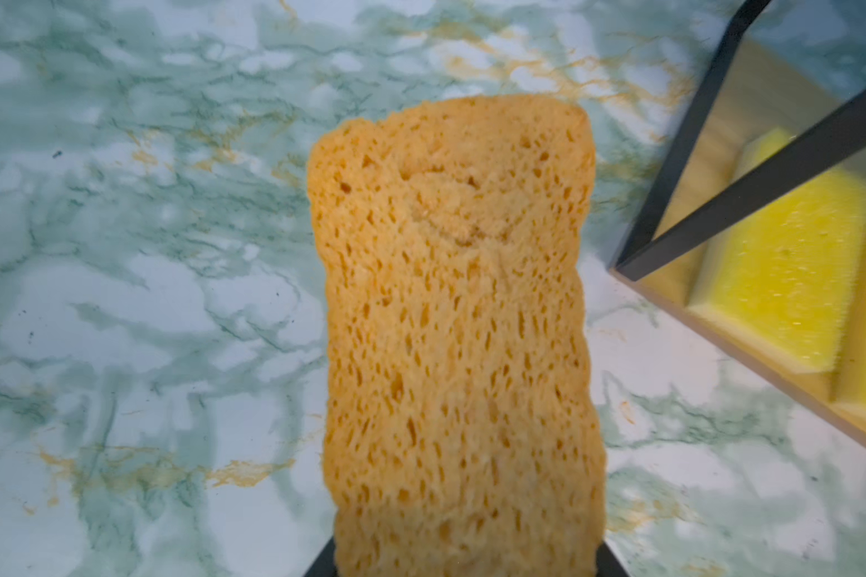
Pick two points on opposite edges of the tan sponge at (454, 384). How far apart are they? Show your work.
Real size ≈ 5.1 cm
Edges: (328, 389), (590, 380)
Size in the image = √((590 - 328)² + (389 - 380)²) = 262 px
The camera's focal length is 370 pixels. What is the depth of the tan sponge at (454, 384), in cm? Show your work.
Distance from the camera = focal length · real size / size in the image = 370 · 5.1 / 262 = 7.2 cm
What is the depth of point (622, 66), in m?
0.254
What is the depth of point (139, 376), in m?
0.175
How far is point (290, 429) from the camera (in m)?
0.179
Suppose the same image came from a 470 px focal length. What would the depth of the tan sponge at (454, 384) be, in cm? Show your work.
Distance from the camera = focal length · real size / size in the image = 470 · 5.1 / 262 = 9.1 cm
